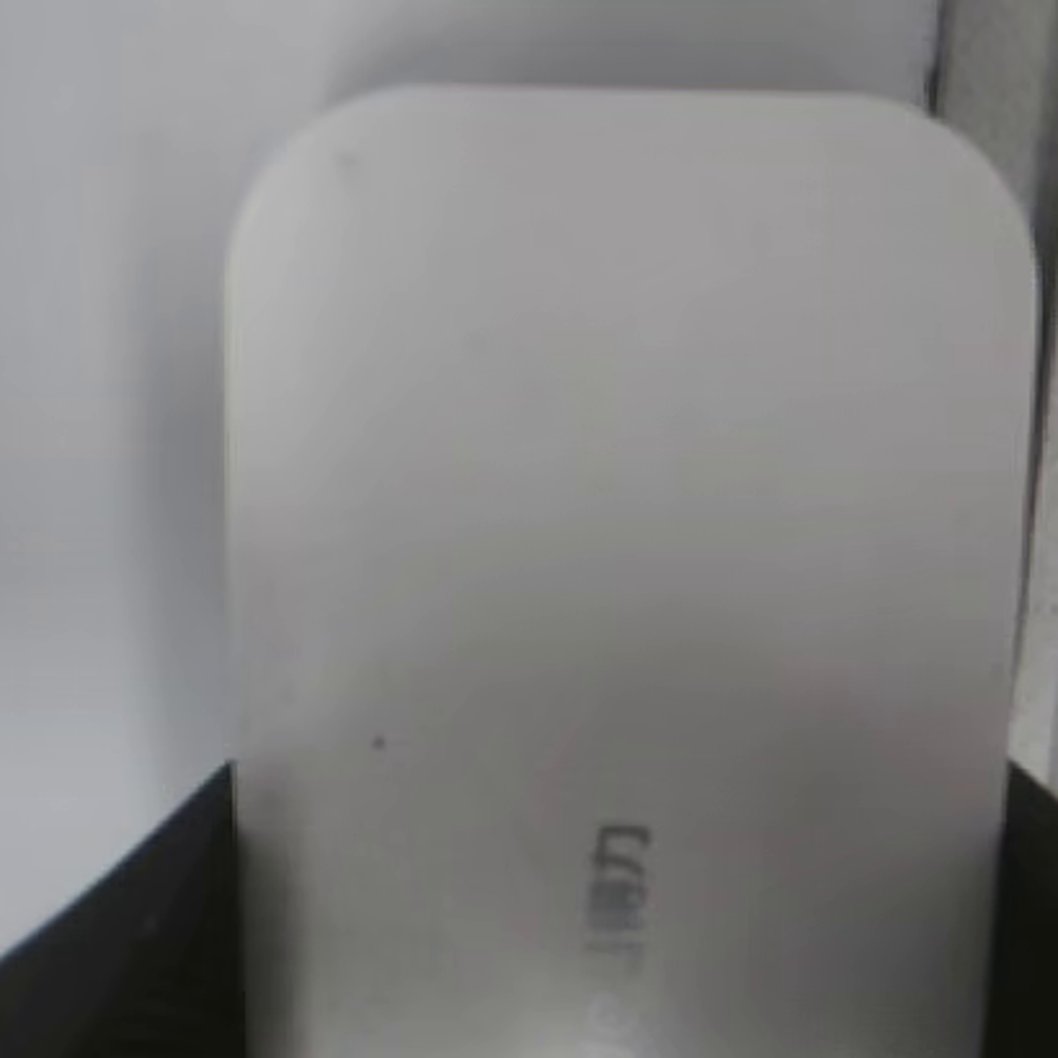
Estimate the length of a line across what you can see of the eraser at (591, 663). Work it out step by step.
Real size ~ 5.8 cm
Endpoints: (243, 663), (1010, 663)
Size in the image = 1010 - 243 = 767 px
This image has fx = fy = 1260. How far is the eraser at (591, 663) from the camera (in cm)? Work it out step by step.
Depth = focal length * real size / size in the image = 1260 * 5.8 / 767 = 9.5 cm
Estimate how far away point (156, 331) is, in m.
0.13
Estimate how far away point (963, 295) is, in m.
0.09
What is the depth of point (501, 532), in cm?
9.3
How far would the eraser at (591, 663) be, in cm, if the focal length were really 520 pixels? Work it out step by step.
Depth = focal length * real size / size in the image = 520 * 5.8 / 767 = 3.9 cm
